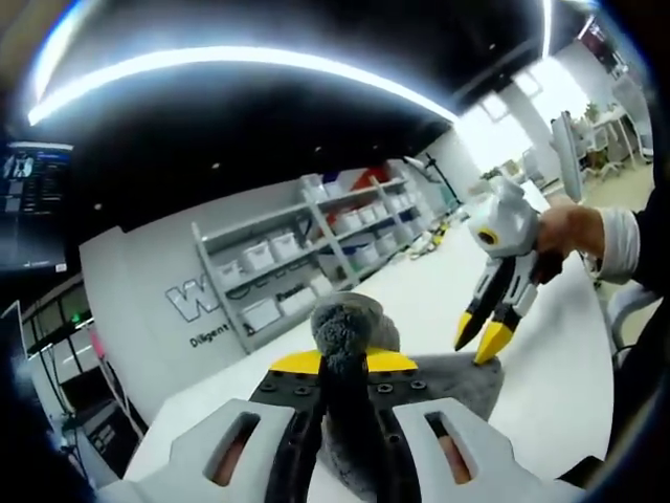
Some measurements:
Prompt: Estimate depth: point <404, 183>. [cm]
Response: 521.3 centimeters

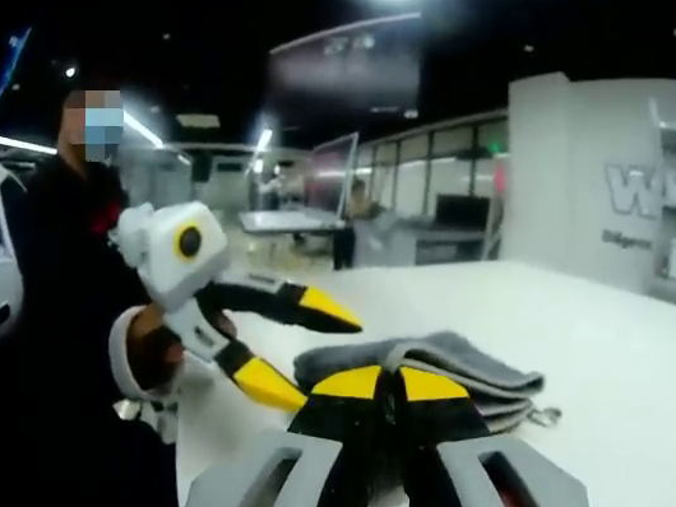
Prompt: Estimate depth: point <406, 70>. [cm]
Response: 57.9 centimeters

